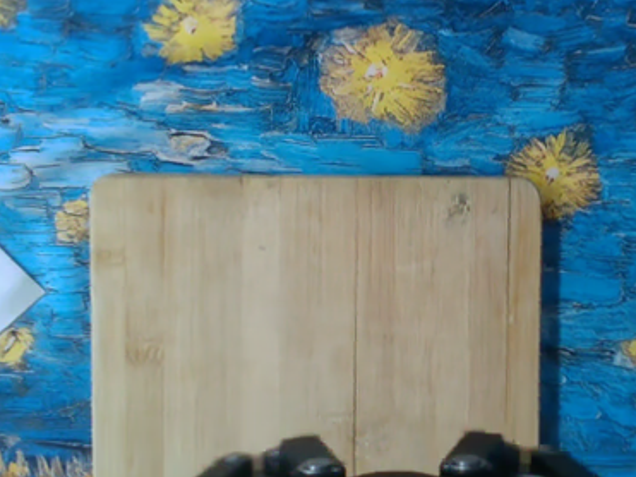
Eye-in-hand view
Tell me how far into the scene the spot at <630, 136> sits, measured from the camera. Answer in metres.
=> It's 0.401 metres away.
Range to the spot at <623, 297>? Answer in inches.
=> About 16.0 inches.
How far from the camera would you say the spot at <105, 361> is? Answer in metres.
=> Somewhere near 0.425 metres.
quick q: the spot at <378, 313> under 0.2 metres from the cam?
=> No
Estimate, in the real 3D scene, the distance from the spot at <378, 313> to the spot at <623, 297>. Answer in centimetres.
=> Around 13.4 centimetres, point to point.
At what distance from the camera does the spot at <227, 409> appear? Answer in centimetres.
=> 41.8 centimetres, roughly.
